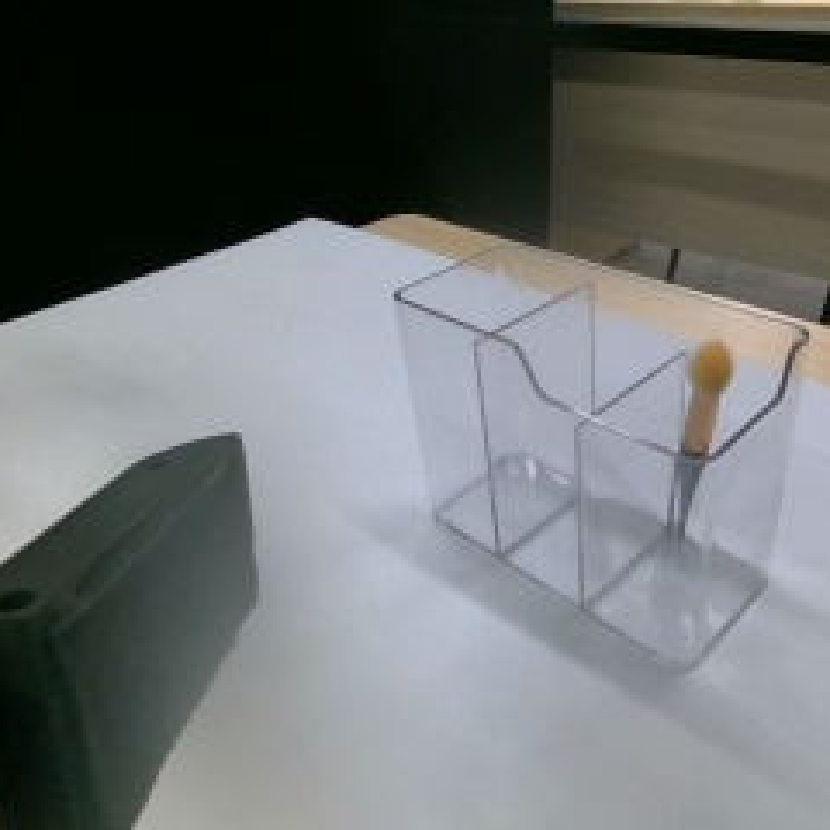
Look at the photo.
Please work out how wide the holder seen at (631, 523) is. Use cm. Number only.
13.0
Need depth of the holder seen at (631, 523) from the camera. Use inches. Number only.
8.8
